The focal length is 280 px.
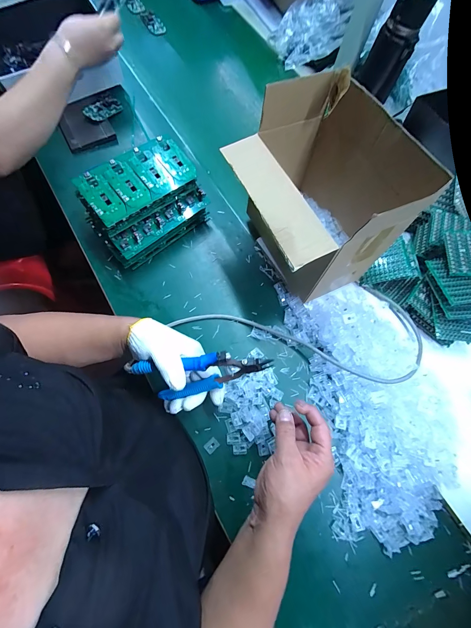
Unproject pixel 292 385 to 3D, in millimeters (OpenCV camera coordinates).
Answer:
(96, 121, 469)

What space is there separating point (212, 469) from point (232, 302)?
273mm

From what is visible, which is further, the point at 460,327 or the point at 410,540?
the point at 460,327

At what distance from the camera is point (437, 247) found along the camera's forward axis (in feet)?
1.594

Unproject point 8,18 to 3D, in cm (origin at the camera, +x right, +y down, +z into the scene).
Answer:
(-46.9, -61.2, 57.8)

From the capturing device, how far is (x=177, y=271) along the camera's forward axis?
52.3cm

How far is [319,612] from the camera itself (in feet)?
1.230

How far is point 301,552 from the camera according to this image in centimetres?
39.8

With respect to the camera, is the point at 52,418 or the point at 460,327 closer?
the point at 52,418

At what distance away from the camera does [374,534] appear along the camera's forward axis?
0.400 meters

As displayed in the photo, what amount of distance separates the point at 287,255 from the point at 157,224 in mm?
265

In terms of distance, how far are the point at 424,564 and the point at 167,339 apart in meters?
0.487

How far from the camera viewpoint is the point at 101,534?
0.720ft

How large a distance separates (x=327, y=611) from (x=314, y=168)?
0.677 meters

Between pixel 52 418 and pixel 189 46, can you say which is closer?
pixel 52 418

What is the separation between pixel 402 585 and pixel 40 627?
0.455 meters

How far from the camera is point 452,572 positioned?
1.297 feet

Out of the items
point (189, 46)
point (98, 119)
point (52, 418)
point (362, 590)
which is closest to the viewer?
point (52, 418)

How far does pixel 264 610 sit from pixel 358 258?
441 mm

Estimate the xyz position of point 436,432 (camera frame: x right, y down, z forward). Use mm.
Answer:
(292, 172, 404)

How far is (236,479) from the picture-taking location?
417 millimetres

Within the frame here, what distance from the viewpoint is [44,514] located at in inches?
7.92

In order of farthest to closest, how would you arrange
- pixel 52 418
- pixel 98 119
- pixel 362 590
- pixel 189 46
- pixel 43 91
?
pixel 189 46 → pixel 98 119 → pixel 43 91 → pixel 362 590 → pixel 52 418
